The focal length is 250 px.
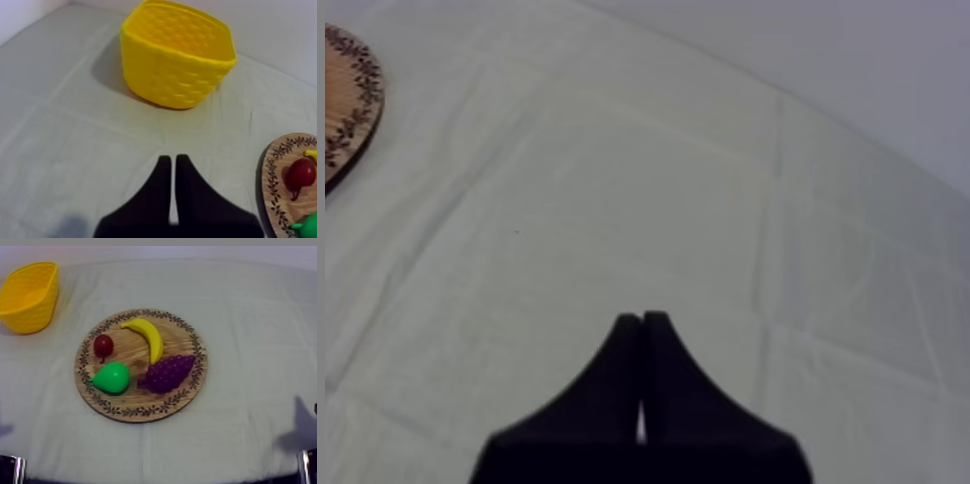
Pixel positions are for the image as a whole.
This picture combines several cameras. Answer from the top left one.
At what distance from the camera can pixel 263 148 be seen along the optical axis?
414 millimetres

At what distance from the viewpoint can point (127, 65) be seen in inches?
15.39

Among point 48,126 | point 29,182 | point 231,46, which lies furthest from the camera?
point 231,46

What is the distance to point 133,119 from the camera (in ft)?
1.302

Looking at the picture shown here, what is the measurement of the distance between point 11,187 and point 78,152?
10.7cm

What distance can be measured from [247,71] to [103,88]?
39.8cm

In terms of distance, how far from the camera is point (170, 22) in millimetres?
520

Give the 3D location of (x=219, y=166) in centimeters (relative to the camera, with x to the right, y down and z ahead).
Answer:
(9.4, 7.3, 36.4)

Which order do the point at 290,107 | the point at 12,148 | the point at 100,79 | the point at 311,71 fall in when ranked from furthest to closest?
the point at 311,71 → the point at 290,107 → the point at 100,79 → the point at 12,148

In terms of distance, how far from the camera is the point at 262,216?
1.004 feet

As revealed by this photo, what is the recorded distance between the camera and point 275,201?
1.042 feet

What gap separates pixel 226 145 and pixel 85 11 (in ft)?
1.874

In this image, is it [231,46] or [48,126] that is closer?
[48,126]

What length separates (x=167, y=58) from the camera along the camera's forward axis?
34.4 centimetres

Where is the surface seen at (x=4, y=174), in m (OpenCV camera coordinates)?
(-0.204, 0.072, 0.269)

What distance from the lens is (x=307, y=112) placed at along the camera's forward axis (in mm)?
550

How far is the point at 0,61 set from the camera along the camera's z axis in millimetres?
428

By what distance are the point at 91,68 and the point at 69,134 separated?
0.177 m

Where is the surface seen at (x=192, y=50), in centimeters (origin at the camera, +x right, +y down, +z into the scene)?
(8.0, -16.0, 55.8)

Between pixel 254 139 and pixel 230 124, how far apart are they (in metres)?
0.054

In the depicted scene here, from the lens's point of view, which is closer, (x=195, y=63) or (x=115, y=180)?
(x=115, y=180)

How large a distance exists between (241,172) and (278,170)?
0.069 meters

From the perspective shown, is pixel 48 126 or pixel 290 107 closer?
pixel 48 126
